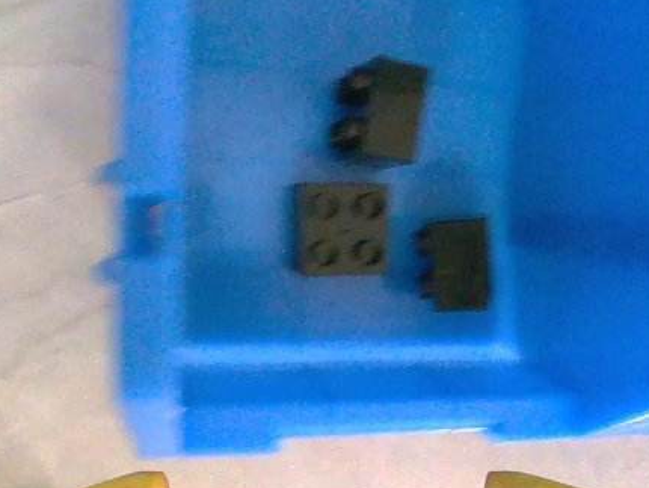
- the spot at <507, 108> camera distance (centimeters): 23.7
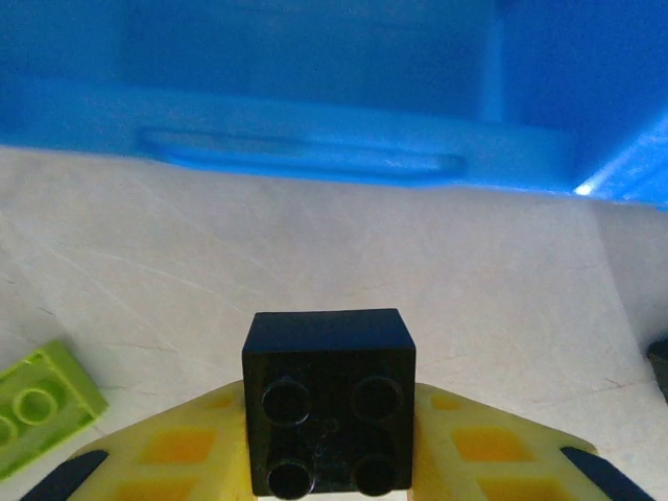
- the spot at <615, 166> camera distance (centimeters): 9.1
